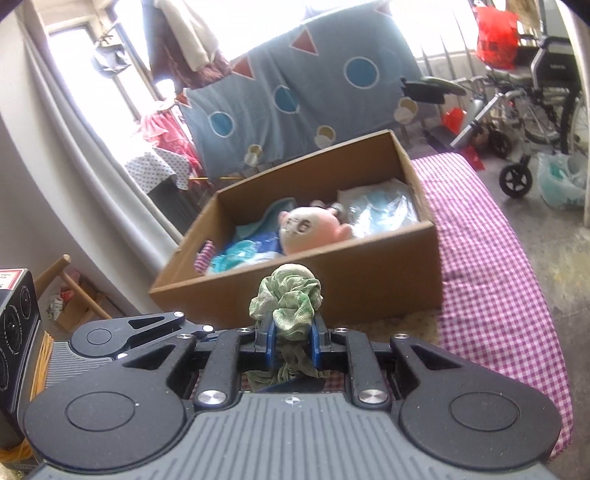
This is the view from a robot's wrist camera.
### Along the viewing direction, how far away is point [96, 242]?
about 101.8 centimeters

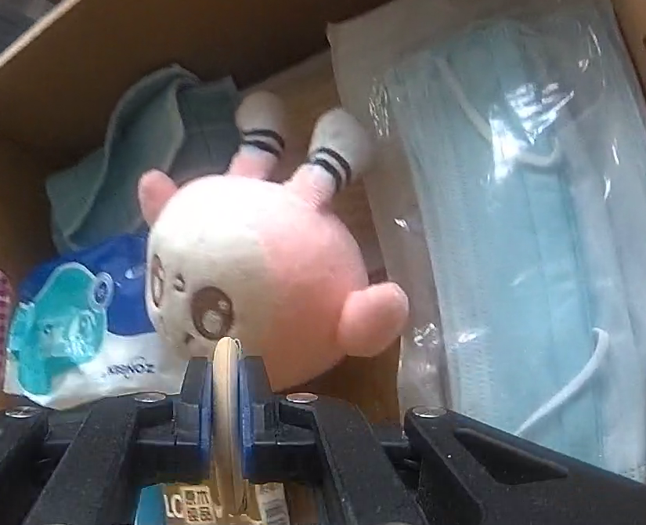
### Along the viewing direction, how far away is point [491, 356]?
about 18.7 centimeters

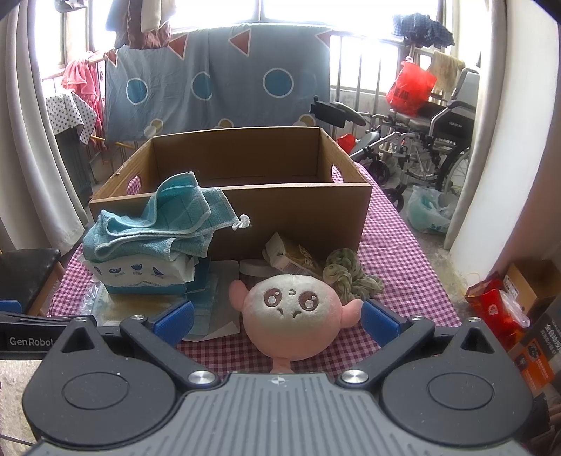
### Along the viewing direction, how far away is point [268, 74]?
about 145.9 centimeters

